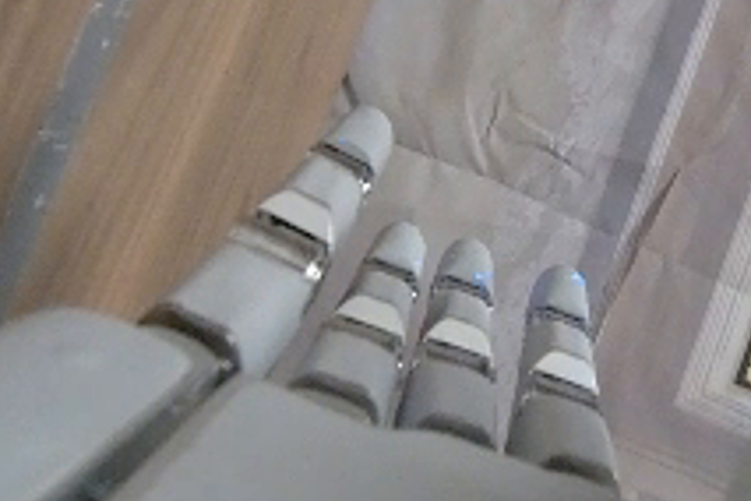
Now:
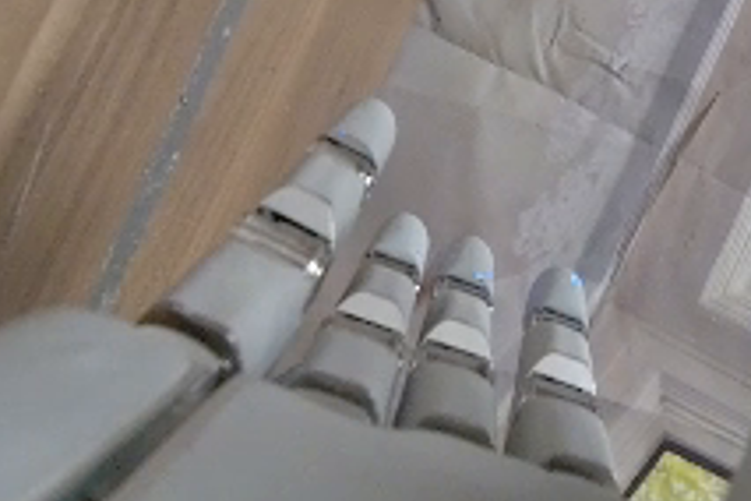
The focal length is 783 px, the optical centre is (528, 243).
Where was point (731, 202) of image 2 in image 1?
[701, 290]
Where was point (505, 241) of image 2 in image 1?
hidden
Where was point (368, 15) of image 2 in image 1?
[267, 126]
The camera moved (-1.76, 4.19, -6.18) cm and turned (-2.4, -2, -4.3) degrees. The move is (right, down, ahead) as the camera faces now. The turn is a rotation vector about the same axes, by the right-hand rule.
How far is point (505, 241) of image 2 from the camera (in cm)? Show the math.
Same point in image 1: hidden, so can't triangulate
Depth ~ 53.5 cm
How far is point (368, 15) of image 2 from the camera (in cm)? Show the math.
Same point in image 1: (267, 126)
Lens distortion: small, but non-square pixels can throw off triangulation
Depth ~ 44.1 cm
